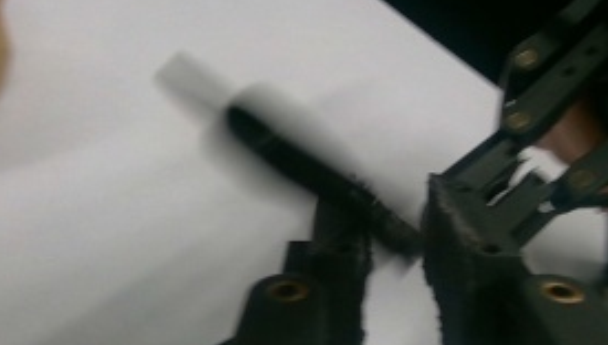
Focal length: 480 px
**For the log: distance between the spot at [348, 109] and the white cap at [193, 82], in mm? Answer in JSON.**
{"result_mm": 110}

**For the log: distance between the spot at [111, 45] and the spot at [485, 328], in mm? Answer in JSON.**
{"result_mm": 251}

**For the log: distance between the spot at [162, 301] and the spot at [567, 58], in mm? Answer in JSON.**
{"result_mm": 165}

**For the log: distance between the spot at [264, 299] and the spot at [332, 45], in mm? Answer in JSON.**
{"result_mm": 352}

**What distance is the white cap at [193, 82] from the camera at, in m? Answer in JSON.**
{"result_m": 0.28}

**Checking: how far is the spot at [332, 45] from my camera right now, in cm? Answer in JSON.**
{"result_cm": 40}

